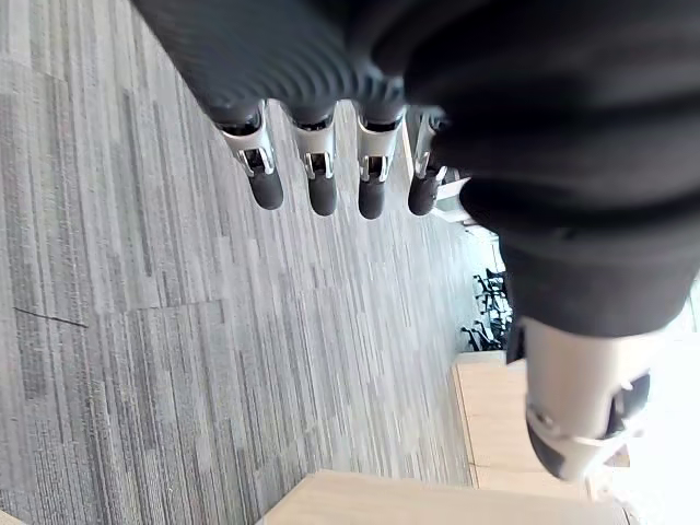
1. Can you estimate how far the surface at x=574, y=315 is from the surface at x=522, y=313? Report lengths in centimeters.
Approximately 1.4 centimeters
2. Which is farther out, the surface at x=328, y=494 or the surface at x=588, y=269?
The surface at x=328, y=494
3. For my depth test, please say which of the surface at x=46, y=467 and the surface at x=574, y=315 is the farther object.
The surface at x=46, y=467
